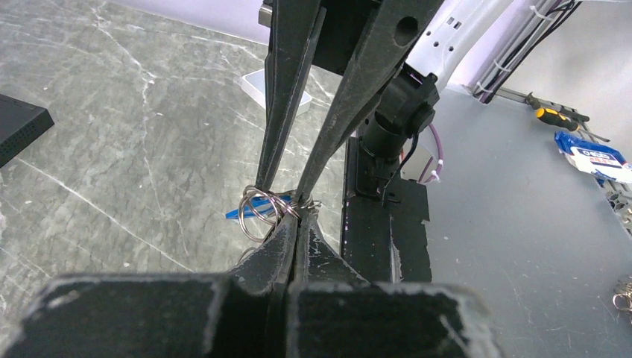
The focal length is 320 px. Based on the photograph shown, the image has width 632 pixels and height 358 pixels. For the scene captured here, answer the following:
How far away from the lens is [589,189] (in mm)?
602

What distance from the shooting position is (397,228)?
17.00 inches

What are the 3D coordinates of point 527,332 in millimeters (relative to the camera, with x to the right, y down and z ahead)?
(257, 183, 386)

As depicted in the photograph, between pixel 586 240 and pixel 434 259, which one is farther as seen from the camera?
pixel 586 240

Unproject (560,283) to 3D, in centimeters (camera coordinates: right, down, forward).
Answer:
(34.2, 14.3, 44.4)

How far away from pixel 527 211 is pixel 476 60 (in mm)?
346

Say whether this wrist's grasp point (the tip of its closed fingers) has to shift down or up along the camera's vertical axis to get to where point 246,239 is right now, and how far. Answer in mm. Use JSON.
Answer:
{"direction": "down", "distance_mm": 51}

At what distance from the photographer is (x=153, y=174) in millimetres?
398

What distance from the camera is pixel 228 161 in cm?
43.9

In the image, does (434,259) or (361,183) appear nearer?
(434,259)

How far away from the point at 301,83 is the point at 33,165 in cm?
40.4

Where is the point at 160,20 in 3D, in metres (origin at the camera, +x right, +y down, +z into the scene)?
(-0.294, -0.305, 0.607)

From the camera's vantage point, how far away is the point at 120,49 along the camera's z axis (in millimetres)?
529

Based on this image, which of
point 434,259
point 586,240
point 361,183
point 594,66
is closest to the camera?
point 434,259

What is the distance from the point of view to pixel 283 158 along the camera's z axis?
1.529 feet

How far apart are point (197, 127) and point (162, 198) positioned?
0.128 metres

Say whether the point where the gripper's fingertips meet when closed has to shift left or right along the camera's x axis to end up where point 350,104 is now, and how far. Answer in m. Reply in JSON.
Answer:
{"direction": "right", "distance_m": 0.020}

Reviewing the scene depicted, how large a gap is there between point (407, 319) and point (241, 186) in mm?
401

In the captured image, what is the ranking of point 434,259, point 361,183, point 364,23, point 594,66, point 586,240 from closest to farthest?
point 364,23, point 434,259, point 361,183, point 586,240, point 594,66

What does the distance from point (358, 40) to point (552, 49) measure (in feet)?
2.575

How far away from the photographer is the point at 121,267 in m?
0.323

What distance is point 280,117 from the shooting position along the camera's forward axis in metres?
0.125

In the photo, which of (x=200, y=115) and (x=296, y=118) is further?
(x=296, y=118)

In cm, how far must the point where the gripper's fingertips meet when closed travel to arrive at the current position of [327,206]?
28.5

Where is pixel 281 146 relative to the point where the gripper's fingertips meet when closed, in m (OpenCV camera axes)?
(-0.008, -0.031, -0.019)

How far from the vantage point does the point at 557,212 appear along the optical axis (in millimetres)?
537

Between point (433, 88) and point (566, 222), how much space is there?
35.9cm
